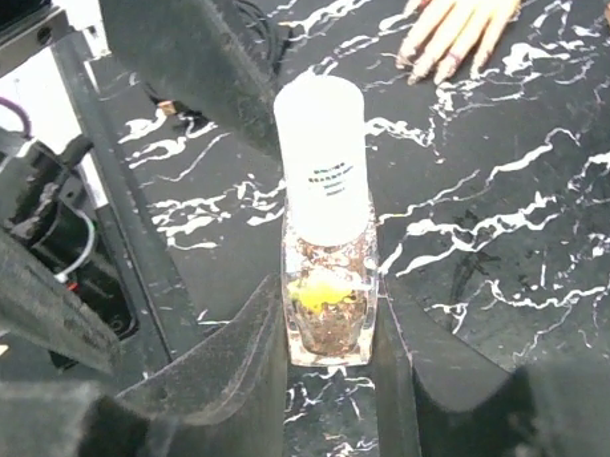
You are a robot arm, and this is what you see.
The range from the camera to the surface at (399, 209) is 0.457 meters.
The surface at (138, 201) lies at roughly 0.513 meters from the camera.
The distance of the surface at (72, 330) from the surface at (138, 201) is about 0.405 meters.
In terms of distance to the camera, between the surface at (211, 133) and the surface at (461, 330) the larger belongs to the surface at (211, 133).
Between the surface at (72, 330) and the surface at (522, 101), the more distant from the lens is the surface at (522, 101).
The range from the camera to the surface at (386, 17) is 0.552 meters.
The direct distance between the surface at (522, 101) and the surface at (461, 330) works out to 0.210 meters.
